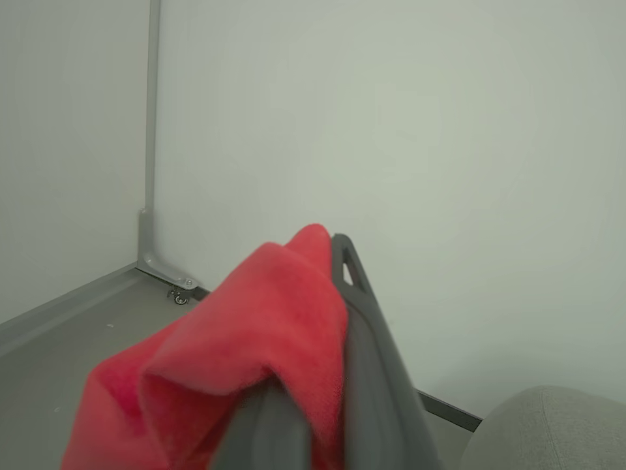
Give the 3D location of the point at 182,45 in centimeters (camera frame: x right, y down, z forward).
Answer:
(-32.7, -47.3, 83.6)

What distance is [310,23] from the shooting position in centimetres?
69.4

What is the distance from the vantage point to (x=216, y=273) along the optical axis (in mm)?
982

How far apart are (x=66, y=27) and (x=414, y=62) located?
0.706 m

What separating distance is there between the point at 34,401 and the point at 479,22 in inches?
43.89

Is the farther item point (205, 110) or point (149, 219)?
point (149, 219)

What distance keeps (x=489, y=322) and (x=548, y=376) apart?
17.3cm

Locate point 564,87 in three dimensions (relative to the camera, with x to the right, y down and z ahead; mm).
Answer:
(418, -246, 542)

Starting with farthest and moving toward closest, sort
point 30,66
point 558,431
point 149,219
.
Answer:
point 149,219 → point 30,66 → point 558,431

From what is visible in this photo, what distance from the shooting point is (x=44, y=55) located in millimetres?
650

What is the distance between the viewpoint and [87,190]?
0.813 metres

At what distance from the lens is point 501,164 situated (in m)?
0.611

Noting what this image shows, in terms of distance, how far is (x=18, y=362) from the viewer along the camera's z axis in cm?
69.5

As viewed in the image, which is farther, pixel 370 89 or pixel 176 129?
pixel 176 129

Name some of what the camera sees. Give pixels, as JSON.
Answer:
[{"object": "cloth", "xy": [260, 326]}]

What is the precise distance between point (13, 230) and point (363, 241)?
0.767 meters

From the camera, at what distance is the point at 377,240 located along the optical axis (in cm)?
75.1

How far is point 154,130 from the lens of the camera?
37.12 inches
